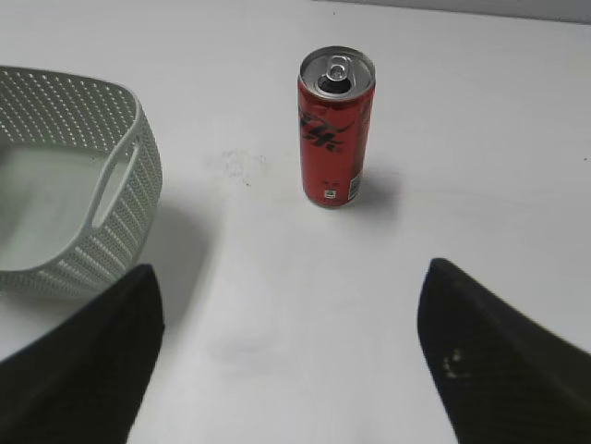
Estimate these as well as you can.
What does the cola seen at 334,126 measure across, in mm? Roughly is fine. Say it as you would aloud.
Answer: forty-nine millimetres
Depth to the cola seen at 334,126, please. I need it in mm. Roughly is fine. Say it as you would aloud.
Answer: three hundred seven millimetres
